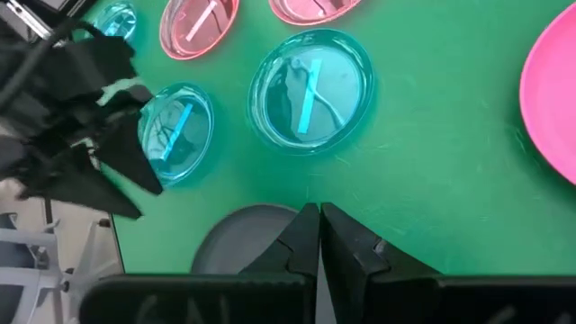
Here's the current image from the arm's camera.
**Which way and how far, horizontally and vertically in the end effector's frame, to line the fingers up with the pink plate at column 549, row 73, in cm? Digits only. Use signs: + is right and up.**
(20.2, 4.2)

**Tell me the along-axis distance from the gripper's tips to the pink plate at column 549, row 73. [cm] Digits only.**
15.2

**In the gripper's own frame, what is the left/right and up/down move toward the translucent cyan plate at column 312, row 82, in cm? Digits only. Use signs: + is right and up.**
(1.7, 2.5)

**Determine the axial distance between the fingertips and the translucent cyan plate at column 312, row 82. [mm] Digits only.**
266

